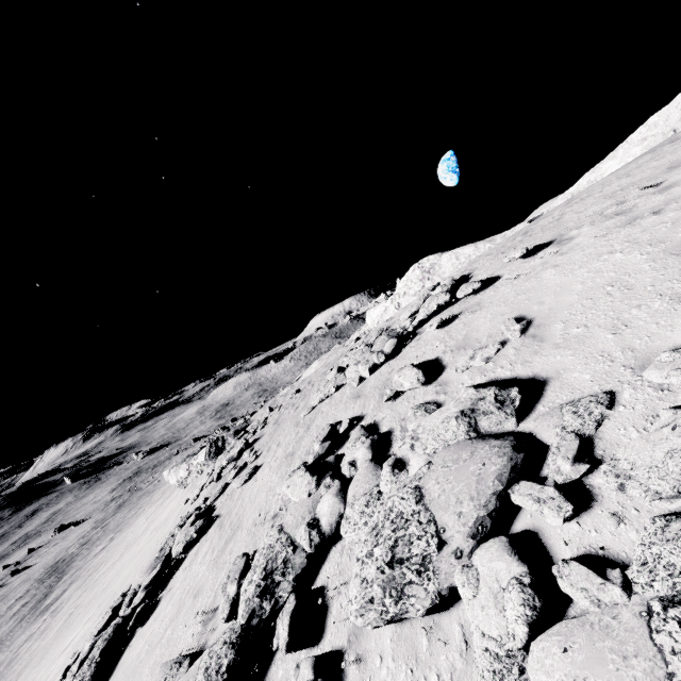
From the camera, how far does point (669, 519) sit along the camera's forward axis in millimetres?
2957

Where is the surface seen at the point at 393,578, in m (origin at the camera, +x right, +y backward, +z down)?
(0.65, -4.21, 2.94)

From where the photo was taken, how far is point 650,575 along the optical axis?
2.78 m

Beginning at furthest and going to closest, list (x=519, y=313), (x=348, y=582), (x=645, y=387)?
(x=519, y=313)
(x=348, y=582)
(x=645, y=387)

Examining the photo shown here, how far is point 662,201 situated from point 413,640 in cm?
862

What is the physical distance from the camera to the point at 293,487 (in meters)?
7.81

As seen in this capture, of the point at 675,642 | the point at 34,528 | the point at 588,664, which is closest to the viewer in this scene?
the point at 675,642

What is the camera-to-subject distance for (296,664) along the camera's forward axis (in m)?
4.62

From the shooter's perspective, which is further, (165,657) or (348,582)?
(165,657)

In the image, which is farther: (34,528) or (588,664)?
(34,528)

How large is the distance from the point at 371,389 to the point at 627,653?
7911 mm

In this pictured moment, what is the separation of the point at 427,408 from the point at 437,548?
306 cm

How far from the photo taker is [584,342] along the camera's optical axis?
17.1 ft

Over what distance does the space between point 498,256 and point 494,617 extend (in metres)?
11.3

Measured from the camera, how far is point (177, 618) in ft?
27.7

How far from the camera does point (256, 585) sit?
6.12 m

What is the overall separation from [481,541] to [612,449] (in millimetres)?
1791

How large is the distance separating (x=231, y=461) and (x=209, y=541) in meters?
7.10

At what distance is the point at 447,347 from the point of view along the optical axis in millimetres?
8453

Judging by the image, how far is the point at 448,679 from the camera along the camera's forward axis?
3.43 metres

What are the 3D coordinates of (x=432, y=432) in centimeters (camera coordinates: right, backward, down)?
(150, -555, 150)

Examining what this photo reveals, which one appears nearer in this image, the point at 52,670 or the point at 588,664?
the point at 588,664

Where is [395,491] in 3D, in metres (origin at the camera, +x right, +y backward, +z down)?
(0.86, -5.35, 2.37)
